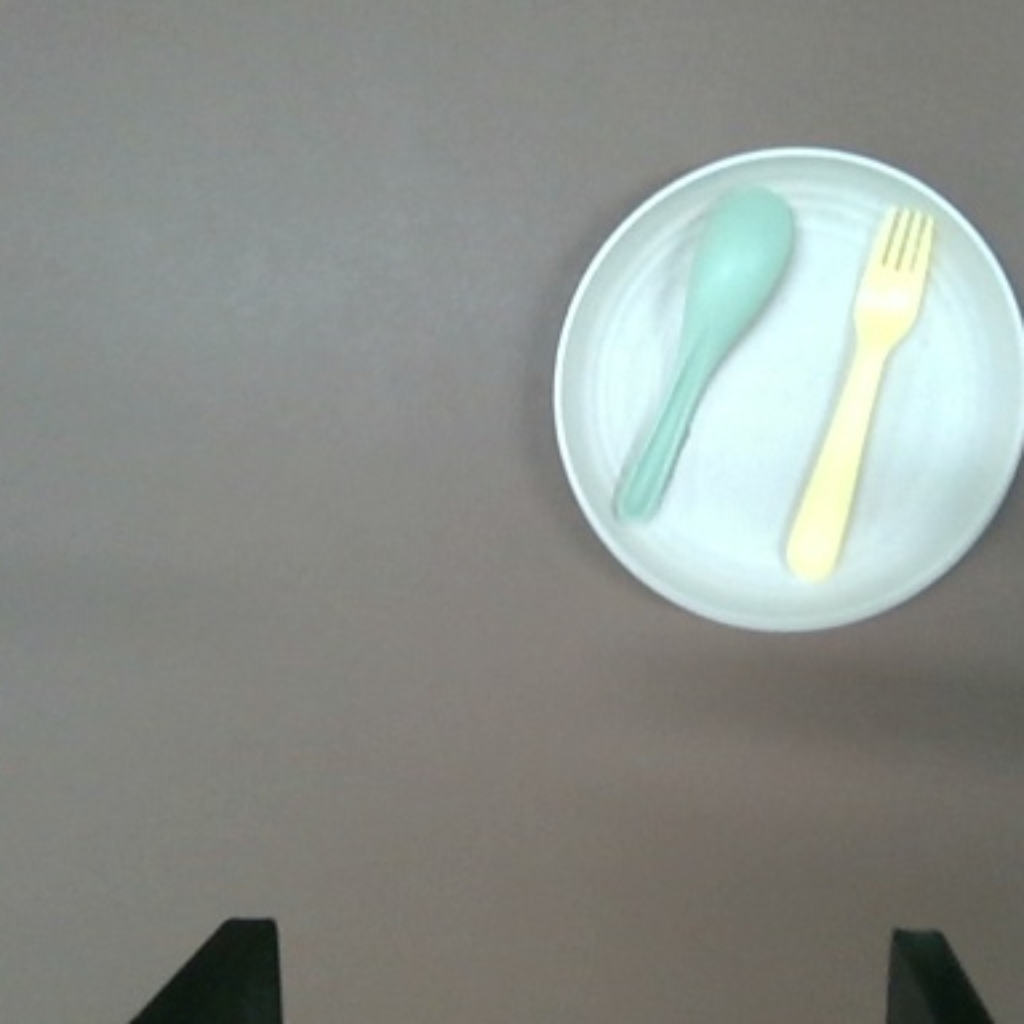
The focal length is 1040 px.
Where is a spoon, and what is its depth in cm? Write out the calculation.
Pixel: (740, 262)
Edges: (660, 505), (763, 191)
Apparent size = √((763 - 660)² + (505 - 191)²) = 330 px
True size ≈ 14.0 cm
Depth = focal length × true size / apparent size = 1040 × 14.0 / 330 = 44.1 cm
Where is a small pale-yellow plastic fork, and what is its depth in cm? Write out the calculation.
Pixel: (894, 278)
Edges: (810, 581), (913, 211)
Apparent size = √((913 - 810)² + (581 - 211)²) = 384 px
True size ≈ 16.4 cm
Depth = focal length × true size / apparent size = 1040 × 16.4 / 384 = 44.4 cm
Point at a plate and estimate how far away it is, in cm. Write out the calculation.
Pixel: (948, 436)
Edges: (792, 150), (792, 630)
Apparent size = 630 - 150 = 480 px
True size ≈ 20.5 cm
Depth = focal length × true size / apparent size = 1040 × 20.5 / 480 = 44.4 cm
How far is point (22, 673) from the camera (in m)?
0.505
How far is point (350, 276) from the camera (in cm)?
45.9
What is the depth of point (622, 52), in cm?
43.5
